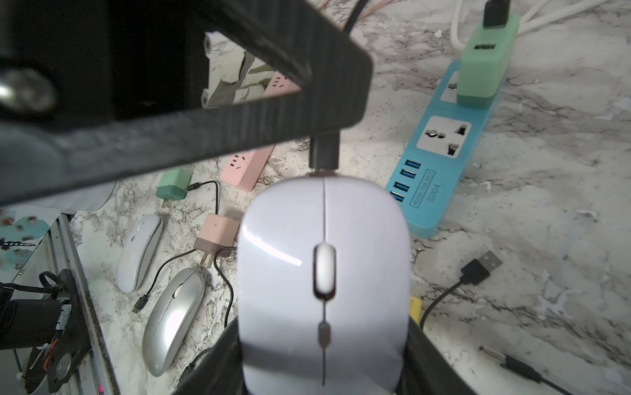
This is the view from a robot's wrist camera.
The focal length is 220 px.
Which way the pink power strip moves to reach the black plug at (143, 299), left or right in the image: left.
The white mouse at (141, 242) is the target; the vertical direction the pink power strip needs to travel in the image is down.
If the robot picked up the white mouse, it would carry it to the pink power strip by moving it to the right in the frame.
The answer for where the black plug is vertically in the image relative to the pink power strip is down.
